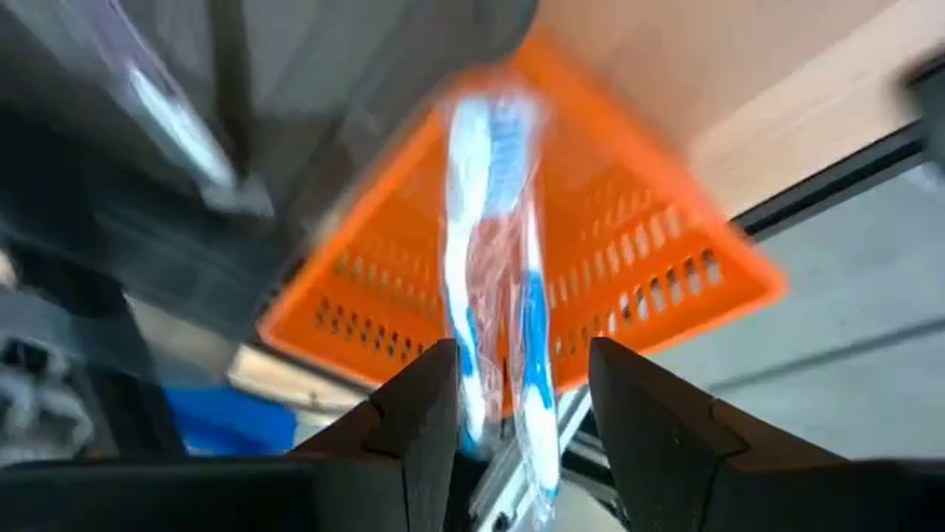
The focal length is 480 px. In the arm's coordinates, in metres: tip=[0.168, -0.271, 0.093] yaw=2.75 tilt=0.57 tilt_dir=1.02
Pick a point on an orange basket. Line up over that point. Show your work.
Orange basket: pixel (648, 253)
Where the gripper would land: (531, 117)
Gap right in the image: about 0.049 m
Gap up in the image: about -0.042 m
Image right, in the arm's axes = (cos(yaw), sin(yaw)) = (cos(2.75), sin(2.75)) = (-0.924, 0.382)
Image up, in the arm's axes = (-sin(yaw), cos(yaw)) = (-0.382, -0.924)
Move = gap right * image right + gap up * image up = 0.049 * (-0.924, 0.382) + (-0.042) * (-0.382, -0.924) = (-0.029, 0.058) m
Goal = tip + move = (0.168, -0.271) + (-0.029, 0.058) = (0.139, -0.213) m
Length of the move = sqrt((-0.029)^2 + 0.058^2) = 0.065 m
Lined up before the move (within 0.02 m)? 0.065 >= 0.02, so no
